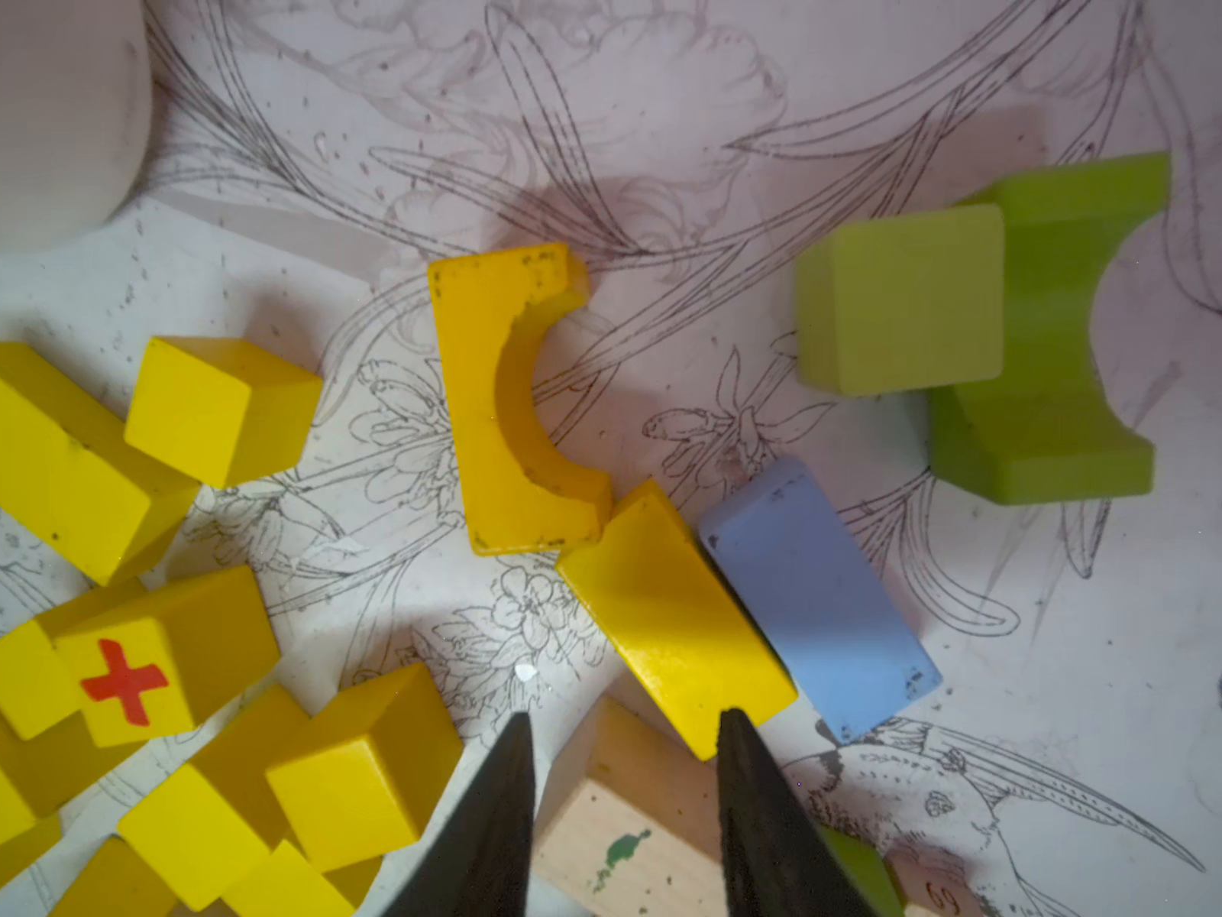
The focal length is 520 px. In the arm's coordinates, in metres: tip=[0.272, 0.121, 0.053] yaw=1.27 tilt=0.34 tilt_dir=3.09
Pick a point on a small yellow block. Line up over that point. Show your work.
Small yellow block: at (645, 584)
Going straight down, the gripper lands at: (639, 654)
Offset right in the image ~ 0.002 m
Offset up in the image ~ 0.016 m
Image right, in the arm's axes = (cos(yaw), sin(yaw)) = (cos(1.27), sin(1.27)) = (0.296, 0.955)
Image up, in the arm's axes = (-sin(yaw), cos(yaw)) = (-0.955, 0.296)
Move = offset right * image right + offset up * image up = 0.002 * (0.296, 0.955) + 0.016 * (-0.955, 0.296) = (-0.015, 0.007) m
New position = tip + move = (0.272, 0.121) + (-0.015, 0.007) = (0.257, 0.128) m
Distance to move = sqrt((-0.015)**2 + 0.007**2) = 0.017 m
Already lined up (within 0.02 m)? 0.017 < 0.02, so yes
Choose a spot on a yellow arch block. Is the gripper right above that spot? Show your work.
Yellow arch block: at (538, 504)
Going straight down, the gripper lands at: (639, 654)
Offset right in the image ~ -0.019 m
Offset up in the image ~ 0.038 m
Image right, in the arm's axes = (cos(yaw), sin(yaw)) = (cos(1.27), sin(1.27)) = (0.296, 0.955)
Image up, in the arm's axes = (-sin(yaw), cos(yaw)) = (-0.955, 0.296)
Move = offset right * image right + offset up * image up = -0.019 * (0.296, 0.955) + 0.038 * (-0.955, 0.296) = (-0.042, -0.007) m
New position = tip + move = (0.272, 0.121) + (-0.042, -0.007) = (0.230, 0.114) m
Distance to move = sqrt((-0.042)**2 + (-0.007)**2) = 0.043 m
Lined up (within 0.02 m)? 0.043 >= 0.02, so no
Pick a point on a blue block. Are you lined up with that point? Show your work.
Blue block: at (787, 555)
Going straight down, the gripper lands at: (639, 654)
Offset right in the image ~ 0.035 m
Offset up in the image ~ 0.025 m
Image right, in the arm's axes = (cos(yaw), sin(yaw)) = (cos(1.27), sin(1.27)) = (0.296, 0.955)
Image up, in the arm's axes = (-sin(yaw), cos(yaw)) = (-0.955, 0.296)
Move = offset right * image right + offset up * image up = 0.035 * (0.296, 0.955) + 0.025 * (-0.955, 0.296) = (-0.014, 0.041) m
New position = tip + move = (0.272, 0.121) + (-0.014, 0.041) = (0.258, 0.162) m
Distance to move = sqrt((-0.014)**2 + 0.041**2) = 0.043 m
Lined up (within 0.02 m)? 0.043 >= 0.02, so no
